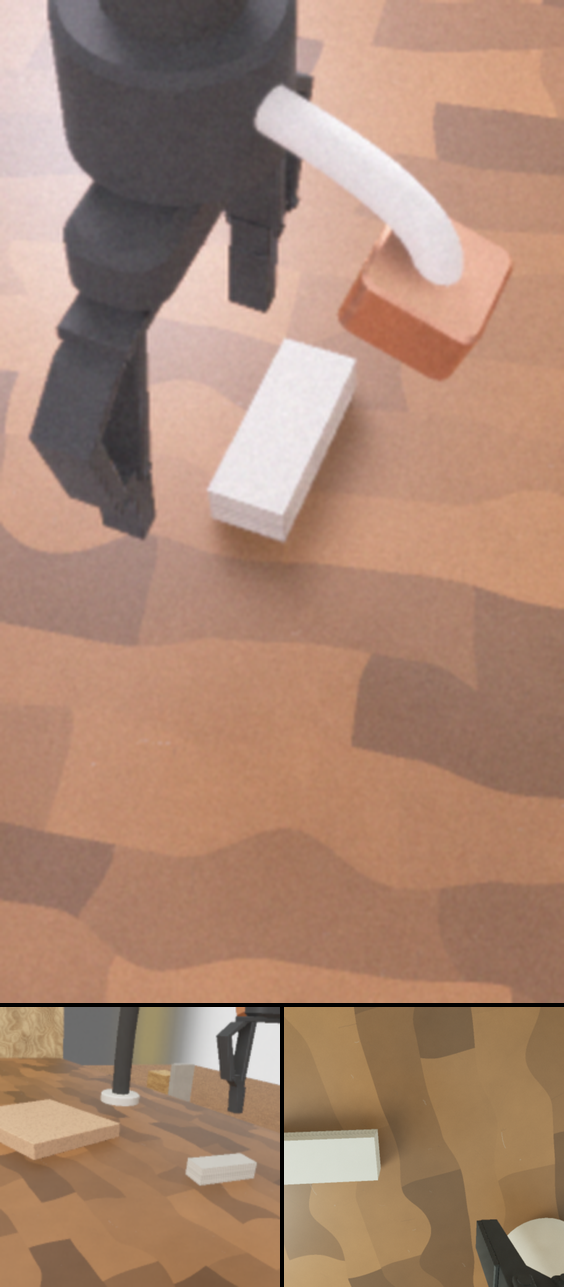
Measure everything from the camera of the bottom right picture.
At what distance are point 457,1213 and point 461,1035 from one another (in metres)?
0.156

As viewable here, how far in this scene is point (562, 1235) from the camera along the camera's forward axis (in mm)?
232

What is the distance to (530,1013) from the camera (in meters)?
0.196

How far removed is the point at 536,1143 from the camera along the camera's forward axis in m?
0.231

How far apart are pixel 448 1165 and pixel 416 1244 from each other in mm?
88

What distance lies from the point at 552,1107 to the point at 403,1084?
0.126 metres

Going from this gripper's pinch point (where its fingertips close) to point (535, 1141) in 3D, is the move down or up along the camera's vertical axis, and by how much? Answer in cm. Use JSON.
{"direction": "up", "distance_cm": 5.2}

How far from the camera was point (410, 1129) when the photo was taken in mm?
219

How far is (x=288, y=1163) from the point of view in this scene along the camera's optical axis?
0.197 meters

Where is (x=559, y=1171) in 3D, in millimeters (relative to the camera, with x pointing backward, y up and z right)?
(-241, -23, 124)

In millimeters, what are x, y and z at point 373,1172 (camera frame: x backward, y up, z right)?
(-204, -20, -39)

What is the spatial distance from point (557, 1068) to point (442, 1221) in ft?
0.545

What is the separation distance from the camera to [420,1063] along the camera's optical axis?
0.665 feet

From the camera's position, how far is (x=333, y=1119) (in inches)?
8.36

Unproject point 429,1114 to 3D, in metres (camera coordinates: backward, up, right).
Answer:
(-0.216, 0.027, 0.005)

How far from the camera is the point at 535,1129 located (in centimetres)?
22.7

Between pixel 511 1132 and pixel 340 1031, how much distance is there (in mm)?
158

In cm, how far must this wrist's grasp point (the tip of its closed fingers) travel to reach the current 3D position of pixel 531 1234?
16.7

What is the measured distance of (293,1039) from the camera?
0.627ft

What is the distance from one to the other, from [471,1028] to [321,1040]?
0.367 ft
